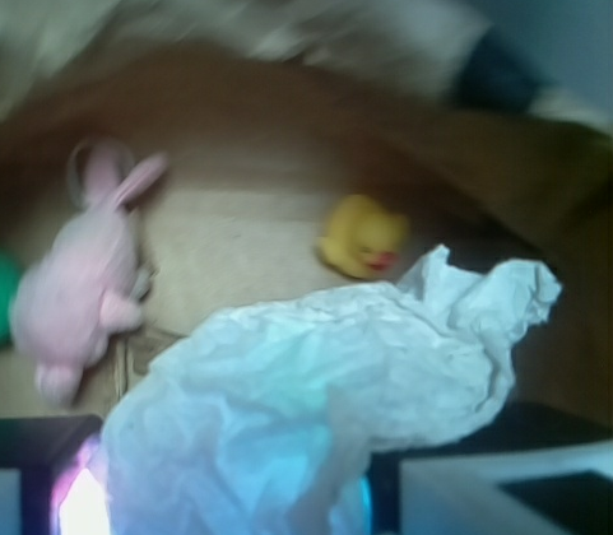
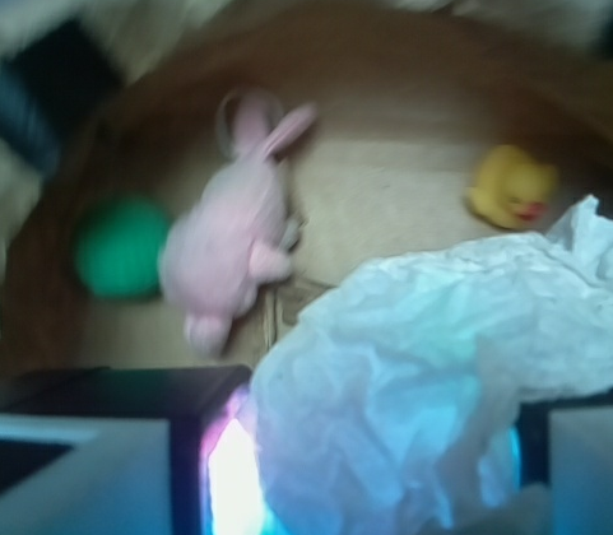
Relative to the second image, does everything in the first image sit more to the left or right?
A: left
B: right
A: left
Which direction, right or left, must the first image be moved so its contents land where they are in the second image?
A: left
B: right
B: right
